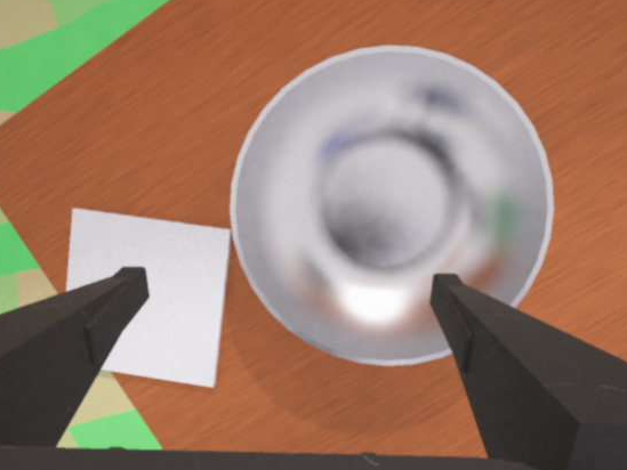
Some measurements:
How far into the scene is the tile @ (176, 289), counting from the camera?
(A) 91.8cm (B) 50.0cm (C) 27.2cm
(C) 27.2cm

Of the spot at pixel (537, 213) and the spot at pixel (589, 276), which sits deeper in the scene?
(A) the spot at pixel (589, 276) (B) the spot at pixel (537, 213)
(A) the spot at pixel (589, 276)

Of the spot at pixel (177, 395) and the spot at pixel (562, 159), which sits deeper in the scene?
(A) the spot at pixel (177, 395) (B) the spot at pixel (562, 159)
(A) the spot at pixel (177, 395)

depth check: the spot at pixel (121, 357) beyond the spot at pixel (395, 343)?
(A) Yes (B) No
(A) Yes

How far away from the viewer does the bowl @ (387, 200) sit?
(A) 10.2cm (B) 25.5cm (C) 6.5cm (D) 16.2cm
(B) 25.5cm

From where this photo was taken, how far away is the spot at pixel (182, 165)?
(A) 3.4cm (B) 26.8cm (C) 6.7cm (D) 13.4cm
(B) 26.8cm

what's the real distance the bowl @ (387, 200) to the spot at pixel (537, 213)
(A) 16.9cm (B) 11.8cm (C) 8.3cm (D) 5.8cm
(C) 8.3cm

